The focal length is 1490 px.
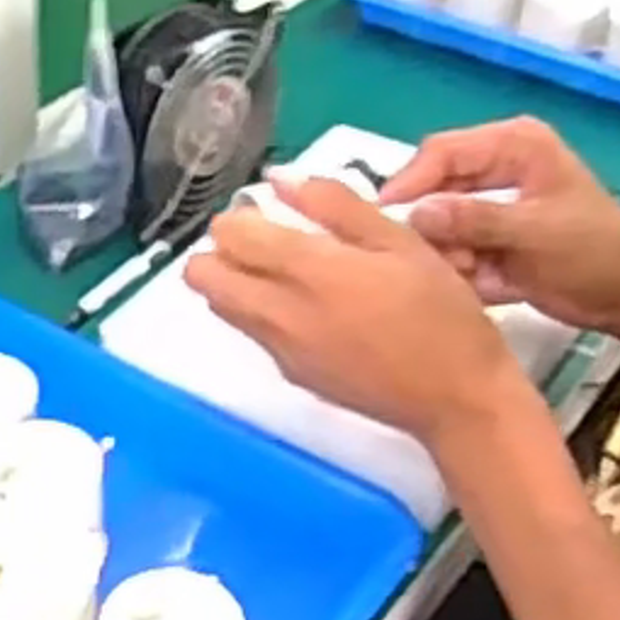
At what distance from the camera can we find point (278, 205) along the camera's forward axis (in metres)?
0.639

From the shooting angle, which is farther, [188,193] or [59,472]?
[188,193]

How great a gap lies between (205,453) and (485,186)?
0.598ft

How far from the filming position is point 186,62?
80.2 centimetres

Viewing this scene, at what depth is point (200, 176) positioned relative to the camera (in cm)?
84.5

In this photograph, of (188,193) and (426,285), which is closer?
(426,285)

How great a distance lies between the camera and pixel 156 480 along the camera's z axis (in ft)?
2.371

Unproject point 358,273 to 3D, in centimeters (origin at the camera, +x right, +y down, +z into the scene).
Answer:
(2.0, -1.5, 61.8)

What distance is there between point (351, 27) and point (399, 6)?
0.059 meters

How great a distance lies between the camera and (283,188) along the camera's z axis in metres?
0.648

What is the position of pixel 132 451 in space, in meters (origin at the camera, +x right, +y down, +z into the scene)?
(-0.087, 0.069, 0.727)

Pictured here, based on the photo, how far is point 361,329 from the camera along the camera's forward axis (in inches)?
24.23

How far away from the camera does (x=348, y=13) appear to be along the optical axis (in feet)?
3.633

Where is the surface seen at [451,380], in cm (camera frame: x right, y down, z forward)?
(5.7, 2.8, 61.8)

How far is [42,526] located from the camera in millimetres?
596

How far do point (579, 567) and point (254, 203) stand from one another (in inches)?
7.83

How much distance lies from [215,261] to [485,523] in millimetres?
156

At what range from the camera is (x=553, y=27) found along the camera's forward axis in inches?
40.84

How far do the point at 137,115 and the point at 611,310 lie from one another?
0.843 feet

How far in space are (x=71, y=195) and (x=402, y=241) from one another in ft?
0.881
